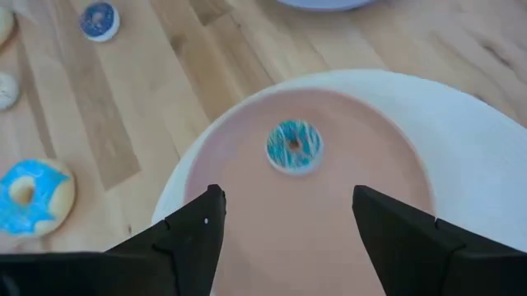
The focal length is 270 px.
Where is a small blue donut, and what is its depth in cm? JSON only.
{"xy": [20, 216], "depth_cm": 25.8}
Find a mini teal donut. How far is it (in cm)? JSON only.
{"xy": [295, 145], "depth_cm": 22.5}
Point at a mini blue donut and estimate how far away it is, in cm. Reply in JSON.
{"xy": [100, 17], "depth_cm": 32.1}
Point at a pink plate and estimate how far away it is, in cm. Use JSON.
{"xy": [293, 252], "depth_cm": 22.2}
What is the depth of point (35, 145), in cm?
31.1
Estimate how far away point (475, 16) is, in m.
0.243
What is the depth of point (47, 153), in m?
0.305
